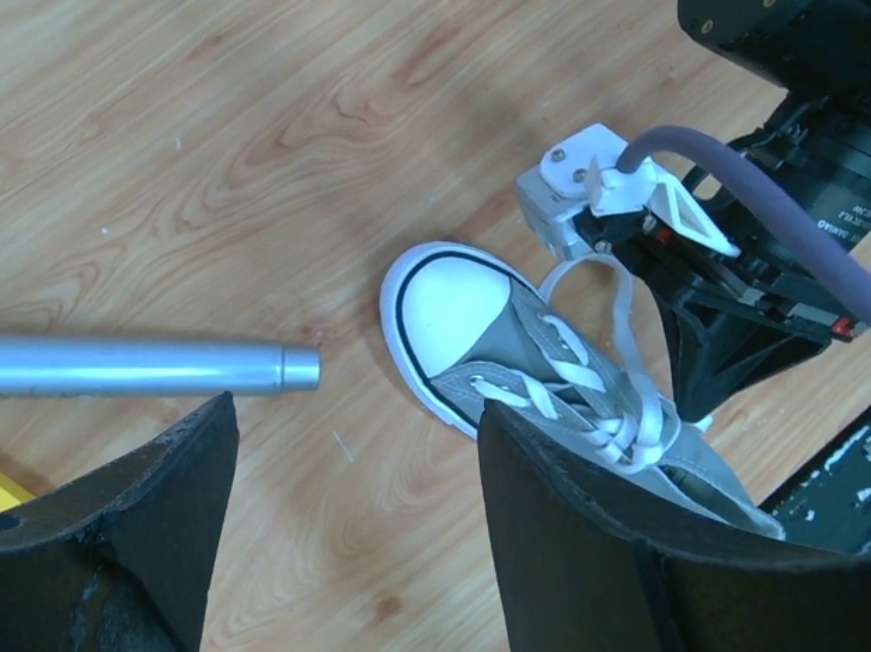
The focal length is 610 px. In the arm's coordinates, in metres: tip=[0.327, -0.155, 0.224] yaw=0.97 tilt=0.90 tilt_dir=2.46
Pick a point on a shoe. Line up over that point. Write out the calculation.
Shoe: at (481, 342)
Spot straight below the gripper: (324, 370)
Error right in the picture ≈ 0.083 m
Error up in the picture ≈ 0.017 m
Picture right, in the arm's axes = (cos(yaw), sin(yaw)) = (cos(0.97), sin(0.97)) = (0.565, 0.825)
Picture up, in the arm's axes = (-sin(yaw), cos(yaw)) = (-0.825, 0.565)
Move = error right × picture right + error up × picture up = 0.083 × (0.565, 0.825) + 0.017 × (-0.825, 0.565) = (0.033, 0.078) m
Goal = tip + move = (0.327, -0.155) + (0.033, 0.078) = (0.360, -0.077) m
Distance to move = √(0.033² + 0.078²) = 0.085 m
Lined up before the move (within 0.02 m)? 0.085 ≥ 0.02, so no
